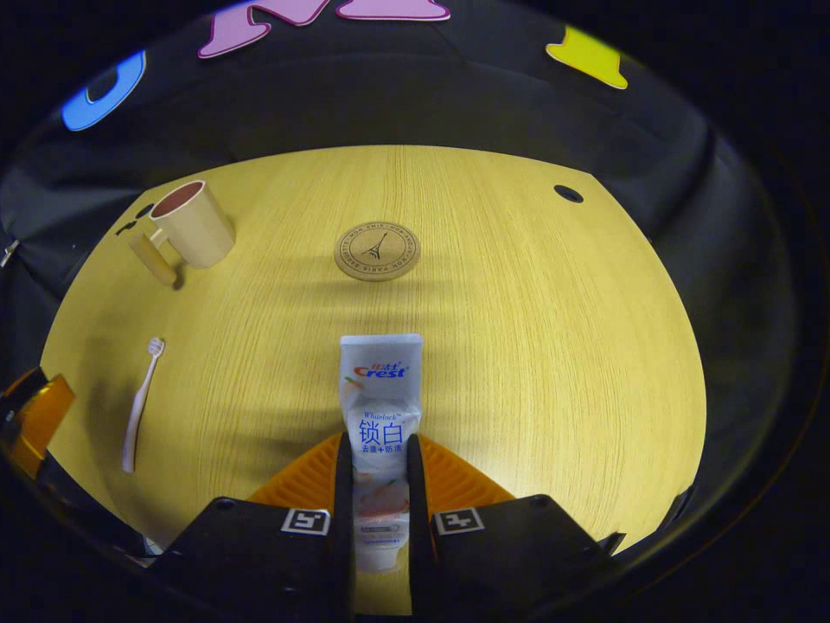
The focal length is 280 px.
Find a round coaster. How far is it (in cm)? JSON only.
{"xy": [378, 245], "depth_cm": 29.8}
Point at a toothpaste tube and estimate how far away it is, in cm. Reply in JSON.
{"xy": [381, 357], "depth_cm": 13.9}
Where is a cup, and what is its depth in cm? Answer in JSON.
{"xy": [186, 215], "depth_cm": 22.3}
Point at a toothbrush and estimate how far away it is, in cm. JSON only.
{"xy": [155, 343], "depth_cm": 23.2}
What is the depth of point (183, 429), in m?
0.196
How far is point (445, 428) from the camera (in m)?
0.196
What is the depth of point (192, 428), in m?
0.197
